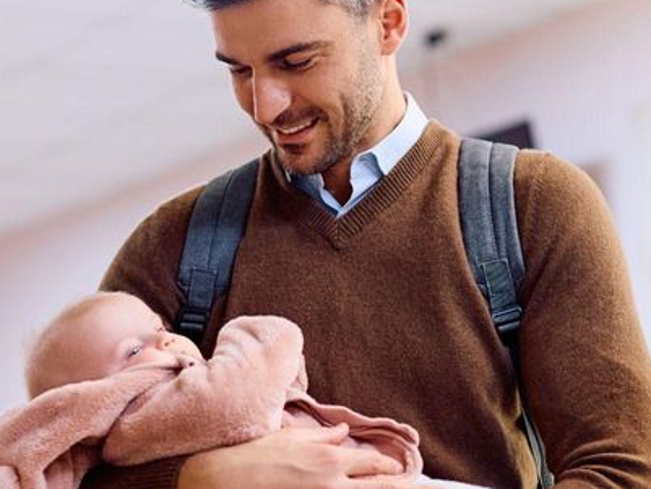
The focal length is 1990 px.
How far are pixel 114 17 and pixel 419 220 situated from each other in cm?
422

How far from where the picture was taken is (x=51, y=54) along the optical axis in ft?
20.7

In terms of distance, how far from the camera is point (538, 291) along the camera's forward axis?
1720 mm

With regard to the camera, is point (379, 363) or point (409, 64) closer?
point (379, 363)

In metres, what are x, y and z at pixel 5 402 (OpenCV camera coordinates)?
(-1.50, 0.74, 9.34)

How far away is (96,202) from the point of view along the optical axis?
28.5ft

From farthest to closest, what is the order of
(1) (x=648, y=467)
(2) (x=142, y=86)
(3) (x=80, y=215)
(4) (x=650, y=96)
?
(3) (x=80, y=215), (2) (x=142, y=86), (4) (x=650, y=96), (1) (x=648, y=467)

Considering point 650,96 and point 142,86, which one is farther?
point 142,86

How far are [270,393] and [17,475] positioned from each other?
23cm

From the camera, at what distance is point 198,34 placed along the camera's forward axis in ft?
20.1

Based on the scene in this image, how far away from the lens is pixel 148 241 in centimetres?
195

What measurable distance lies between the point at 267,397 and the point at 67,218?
7359 millimetres

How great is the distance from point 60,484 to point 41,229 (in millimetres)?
7535

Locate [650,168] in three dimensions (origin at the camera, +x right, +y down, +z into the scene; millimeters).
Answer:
(917, -216, 5600)

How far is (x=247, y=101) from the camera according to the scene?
1.79m

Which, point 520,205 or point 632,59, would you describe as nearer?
point 520,205

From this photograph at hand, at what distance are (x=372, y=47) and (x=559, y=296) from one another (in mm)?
287

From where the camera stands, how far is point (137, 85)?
6.73 metres

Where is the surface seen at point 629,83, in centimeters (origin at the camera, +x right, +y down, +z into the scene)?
(88, -46, 573)

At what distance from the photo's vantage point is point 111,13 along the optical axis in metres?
5.87

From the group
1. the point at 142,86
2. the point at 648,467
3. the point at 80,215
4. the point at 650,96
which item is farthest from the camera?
the point at 80,215

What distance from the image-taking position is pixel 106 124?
7288 mm

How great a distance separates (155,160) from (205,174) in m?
0.21
